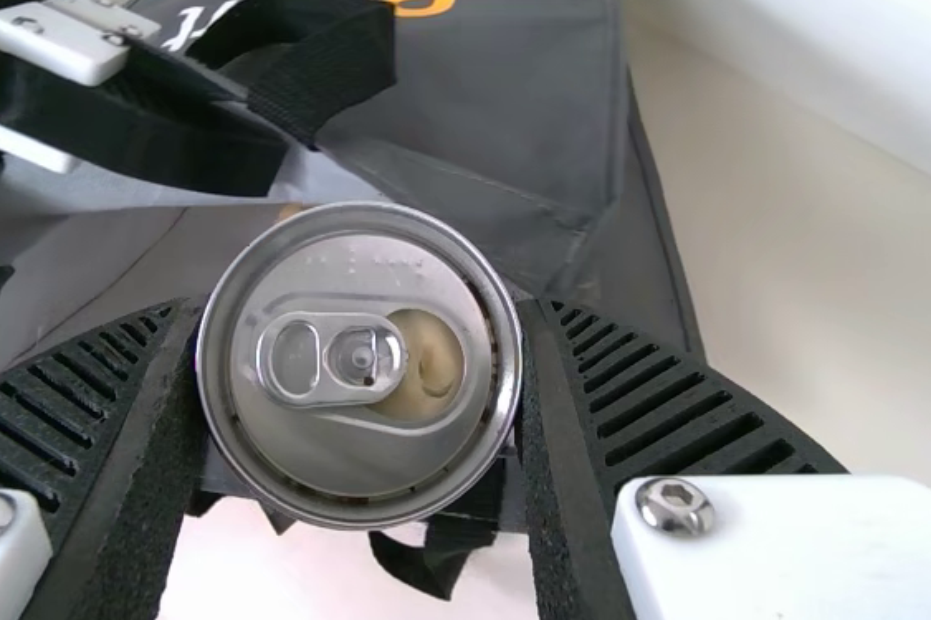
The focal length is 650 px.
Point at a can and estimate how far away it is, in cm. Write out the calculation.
Position in the image: (359, 354)
Opposite edges: (359, 202), (359, 528)
Apparent size = 528 - 202 = 326 px
Real size: about 5.3 cm
Distance from the camera = focal length * real size / apparent size = 650 * 5.3 / 326 = 10.6 cm
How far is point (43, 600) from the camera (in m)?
0.061
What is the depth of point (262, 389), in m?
0.105
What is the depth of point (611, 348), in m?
0.100
